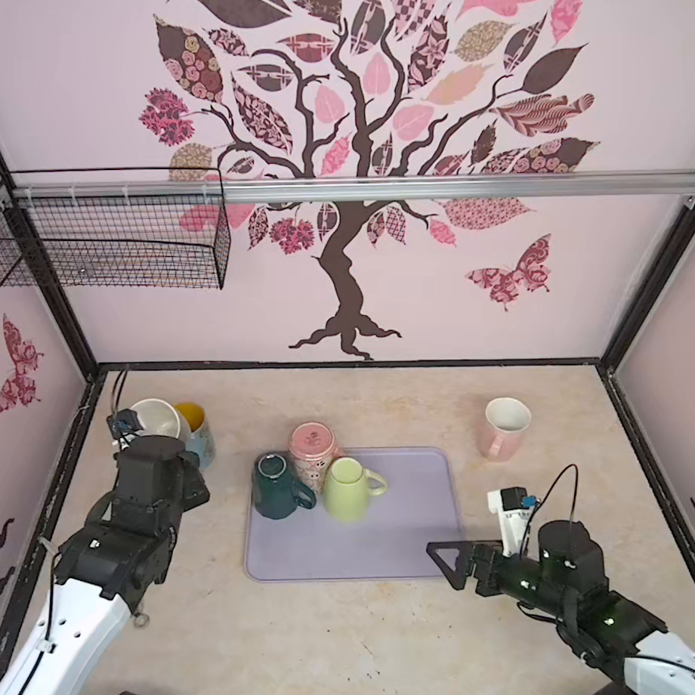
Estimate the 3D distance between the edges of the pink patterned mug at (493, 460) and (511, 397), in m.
0.128
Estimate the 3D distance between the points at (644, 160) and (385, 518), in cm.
76.2
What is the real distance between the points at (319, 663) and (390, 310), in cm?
72.0
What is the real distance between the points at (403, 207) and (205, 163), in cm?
35.6
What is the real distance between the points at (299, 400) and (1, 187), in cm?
64.7
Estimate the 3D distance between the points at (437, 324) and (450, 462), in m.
0.331
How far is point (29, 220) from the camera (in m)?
0.971
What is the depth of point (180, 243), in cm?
82.3
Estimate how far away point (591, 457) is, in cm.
108.8
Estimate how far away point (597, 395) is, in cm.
119.1
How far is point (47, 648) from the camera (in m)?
0.453
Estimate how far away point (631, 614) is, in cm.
61.5
